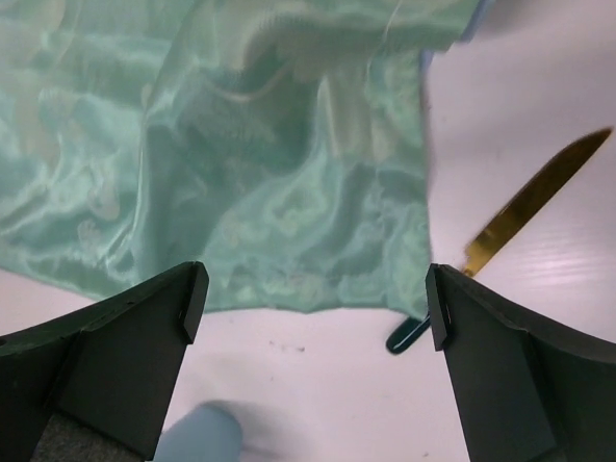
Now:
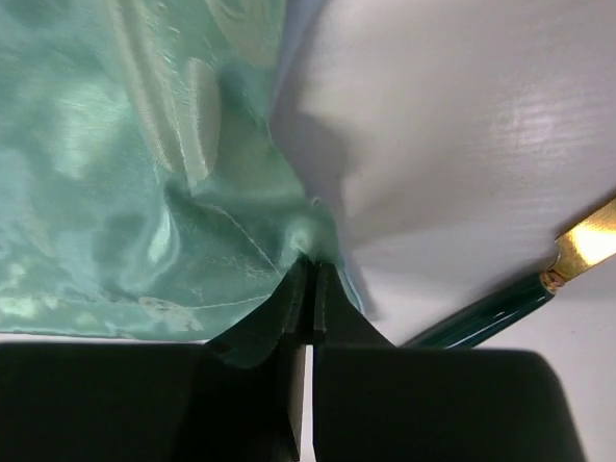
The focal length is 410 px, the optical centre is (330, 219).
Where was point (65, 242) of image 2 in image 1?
[209, 253]
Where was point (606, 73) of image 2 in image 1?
[467, 168]
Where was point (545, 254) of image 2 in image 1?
[463, 260]
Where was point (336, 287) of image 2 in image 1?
on the gripper
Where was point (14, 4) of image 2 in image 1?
[231, 137]
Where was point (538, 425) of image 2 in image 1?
on the gripper
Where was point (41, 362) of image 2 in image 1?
on the gripper
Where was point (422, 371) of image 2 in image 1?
on the gripper
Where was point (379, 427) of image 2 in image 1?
on the gripper
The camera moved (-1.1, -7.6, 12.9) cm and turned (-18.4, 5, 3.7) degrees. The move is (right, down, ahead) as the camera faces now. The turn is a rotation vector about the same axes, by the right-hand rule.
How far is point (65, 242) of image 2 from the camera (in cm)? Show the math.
Match in image 1: (209, 253)
Lens distortion: small
With the camera's turn undone = (209, 253) rotated by (18.4, -5, -3.7) degrees = (164, 128)
Disparity in y = 128 - 242 = -114 px
Pixels from centre = 128 - 219 = -91 px
Depth = (focal length × move down - pixels from centre × move ahead) / disparity = (410 × (-7.6) - (-91) × 12.9) / (-114) = (-3116 - (-1173.9)) / (-114) = -1942.1 / (-114) = 17.0 cm
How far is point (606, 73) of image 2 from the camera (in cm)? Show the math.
Match in image 1: (467, 168)
Lens distortion: small
With the camera's turn undone = (467, 168) rotated by (18.4, -5, -3.7) degrees = (431, 18)
Disparity in x = 431 - 606 = -175 px
Pixels from centre = 431 - 330 = 101 px
Depth = (focal length × move right - pixels from centre × move ahead) / disparity = (410 × (-1.1) - 101 × 12.9) / (-175) = (-451 - 1302.9) / (-175) = -1753.9 / (-175) = 10.0 cm
